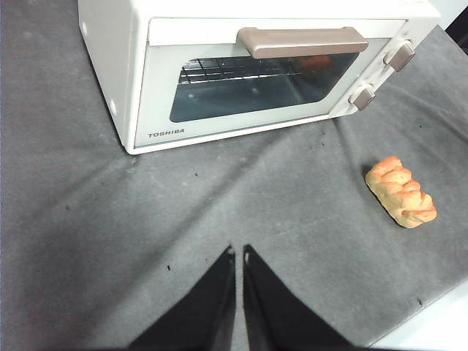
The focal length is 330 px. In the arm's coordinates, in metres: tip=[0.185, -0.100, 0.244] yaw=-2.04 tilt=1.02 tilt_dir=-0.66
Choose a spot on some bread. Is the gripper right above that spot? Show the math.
Bread: at (410, 206)
Spot straight below the gripper: (170, 344)
Error right in the image: about 0.297 m
Error up in the image: about 0.174 m
Image right, in the arm's axes = (cos(yaw), sin(yaw)) = (cos(-2.04), sin(-2.04)) = (-0.452, -0.892)
Image up, in the arm's axes = (-sin(yaw), cos(yaw)) = (0.892, -0.452)
Move = error right * image right + error up * image up = 0.297 * (-0.452, -0.892) + 0.174 * (0.892, -0.452) = (0.021, -0.344) m
Goal = tip + move = (0.185, -0.100) + (0.021, -0.344) = (0.206, -0.444) m
Length of the move = sqrt(0.021^2 + (-0.344)^2) = 0.345 m
Lined up (within 0.02 m)? 0.345 >= 0.02, so no
